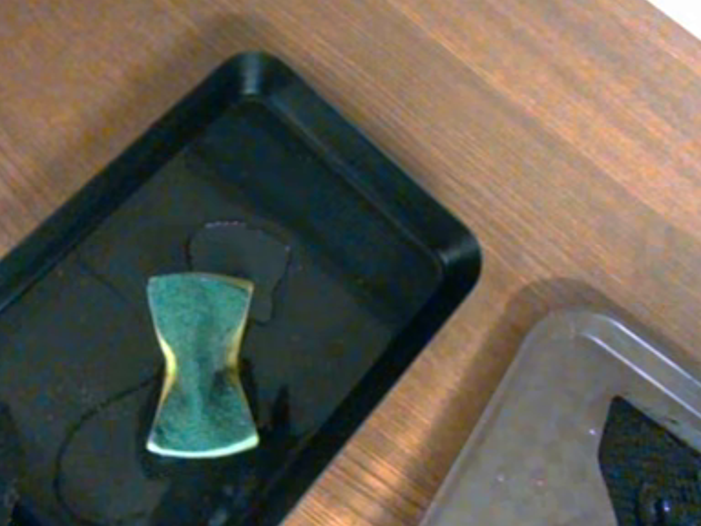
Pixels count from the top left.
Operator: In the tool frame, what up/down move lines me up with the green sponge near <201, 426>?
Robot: 146 millimeters down
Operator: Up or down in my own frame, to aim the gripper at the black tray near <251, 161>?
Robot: down
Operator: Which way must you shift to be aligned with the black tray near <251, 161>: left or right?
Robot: left
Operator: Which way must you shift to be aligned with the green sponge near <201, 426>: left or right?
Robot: left
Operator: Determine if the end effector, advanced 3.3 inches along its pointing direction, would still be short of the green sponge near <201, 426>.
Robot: yep
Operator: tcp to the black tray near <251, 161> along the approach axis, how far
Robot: 273 millimeters
